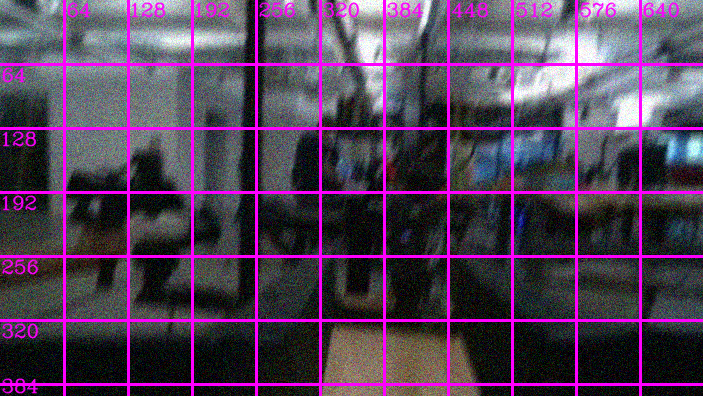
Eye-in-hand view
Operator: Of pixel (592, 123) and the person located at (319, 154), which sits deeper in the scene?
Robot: pixel (592, 123)
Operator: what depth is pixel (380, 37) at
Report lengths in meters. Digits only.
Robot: 4.21
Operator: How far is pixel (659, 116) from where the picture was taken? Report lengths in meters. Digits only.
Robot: 4.60
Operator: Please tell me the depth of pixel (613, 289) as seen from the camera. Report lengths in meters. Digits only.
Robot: 2.20
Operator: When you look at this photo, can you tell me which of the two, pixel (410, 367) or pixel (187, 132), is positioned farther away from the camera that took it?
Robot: pixel (187, 132)
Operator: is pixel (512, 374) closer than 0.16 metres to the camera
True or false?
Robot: True
